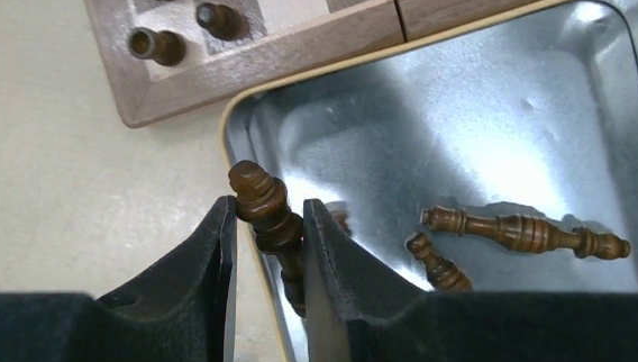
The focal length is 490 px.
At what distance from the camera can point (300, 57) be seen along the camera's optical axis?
22.2 cm

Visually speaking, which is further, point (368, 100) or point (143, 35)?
point (368, 100)

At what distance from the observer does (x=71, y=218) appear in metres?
0.279

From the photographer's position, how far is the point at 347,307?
0.072 metres

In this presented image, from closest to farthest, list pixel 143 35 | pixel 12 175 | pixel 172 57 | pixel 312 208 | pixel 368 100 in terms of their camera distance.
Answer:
pixel 312 208 → pixel 143 35 → pixel 172 57 → pixel 368 100 → pixel 12 175

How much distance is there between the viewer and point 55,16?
0.849 ft

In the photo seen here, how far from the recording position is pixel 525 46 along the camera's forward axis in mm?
230

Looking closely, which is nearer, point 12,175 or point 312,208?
point 312,208

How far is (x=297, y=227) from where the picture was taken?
0.461ft

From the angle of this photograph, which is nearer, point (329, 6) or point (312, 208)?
point (312, 208)

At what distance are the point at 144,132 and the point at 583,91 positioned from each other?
8.68 inches

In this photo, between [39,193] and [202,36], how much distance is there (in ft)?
0.477

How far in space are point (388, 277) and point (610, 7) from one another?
201 millimetres

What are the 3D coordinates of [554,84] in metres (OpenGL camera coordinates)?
(0.108, 0.044, -0.232)

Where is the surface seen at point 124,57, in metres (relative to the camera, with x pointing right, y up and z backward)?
(-0.097, 0.061, -0.233)

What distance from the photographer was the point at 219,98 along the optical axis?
0.230m

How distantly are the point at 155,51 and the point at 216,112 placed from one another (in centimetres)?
5.9

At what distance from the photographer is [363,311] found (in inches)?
2.73

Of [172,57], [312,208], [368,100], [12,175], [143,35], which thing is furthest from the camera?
[12,175]

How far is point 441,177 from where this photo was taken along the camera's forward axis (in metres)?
0.246

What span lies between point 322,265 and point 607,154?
0.632 feet

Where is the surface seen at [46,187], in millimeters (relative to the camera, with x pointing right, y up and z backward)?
(-162, -4, -277)

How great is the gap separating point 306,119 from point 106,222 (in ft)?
0.435
